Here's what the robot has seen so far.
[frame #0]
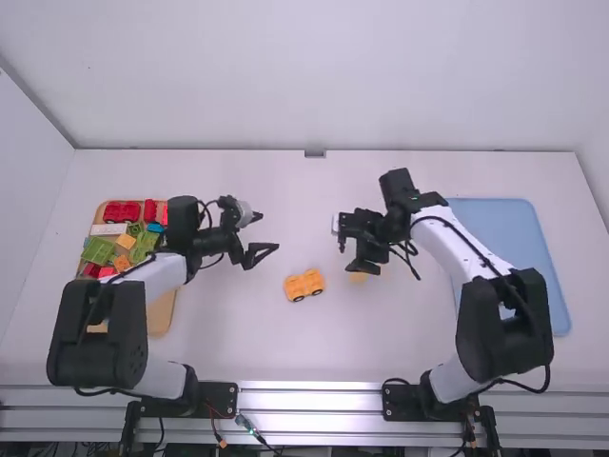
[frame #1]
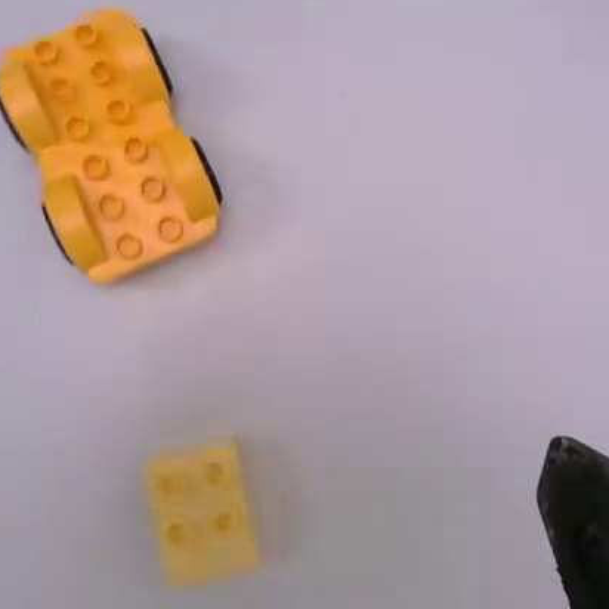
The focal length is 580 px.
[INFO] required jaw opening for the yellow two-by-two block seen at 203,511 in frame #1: 3.3 centimeters
